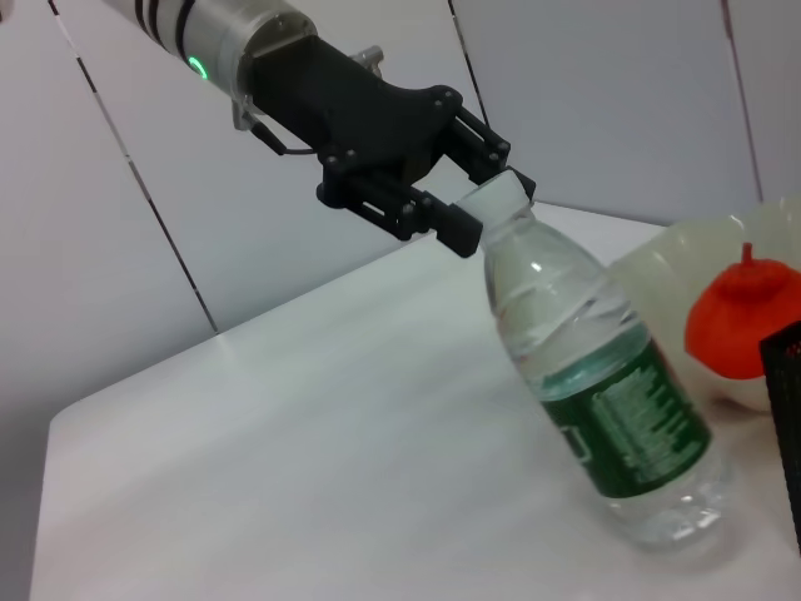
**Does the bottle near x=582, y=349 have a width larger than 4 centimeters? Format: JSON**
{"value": true}

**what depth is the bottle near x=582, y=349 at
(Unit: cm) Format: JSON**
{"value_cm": 32.4}

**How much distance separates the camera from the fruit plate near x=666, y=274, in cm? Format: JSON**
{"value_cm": 53.1}

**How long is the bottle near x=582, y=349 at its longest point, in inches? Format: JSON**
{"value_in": 7.4}

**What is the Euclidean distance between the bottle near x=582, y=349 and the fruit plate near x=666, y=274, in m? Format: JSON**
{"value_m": 0.236}

